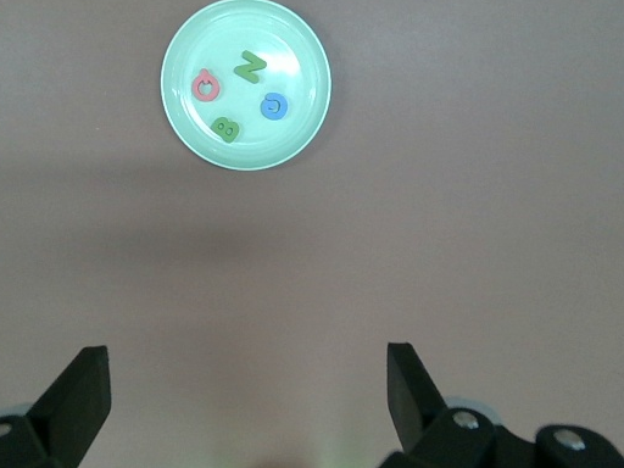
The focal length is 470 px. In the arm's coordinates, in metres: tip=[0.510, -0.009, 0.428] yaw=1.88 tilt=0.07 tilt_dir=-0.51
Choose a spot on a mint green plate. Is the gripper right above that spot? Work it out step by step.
Mint green plate: at (245, 76)
Where the gripper would land: (286, 171)
Error right in the image ≈ -0.048 m
Error up in the image ≈ 0.116 m
Image right, in the arm's axes = (cos(yaw), sin(yaw)) = (cos(1.88), sin(1.88)) = (-0.304, 0.953)
Image up, in the arm's axes = (-sin(yaw), cos(yaw)) = (-0.953, -0.304)
Move = error right × image right + error up × image up = -0.048 × (-0.304, 0.953) + 0.116 × (-0.953, -0.304) = (-0.096, -0.081) m
New position = tip + move = (0.510, -0.009) + (-0.096, -0.081) = (0.414, -0.090) m
Distance to move = √((-0.096)² + (-0.081)²) = 0.126 m
Lined up (within 0.02 m)? 0.126 ≥ 0.02, so no
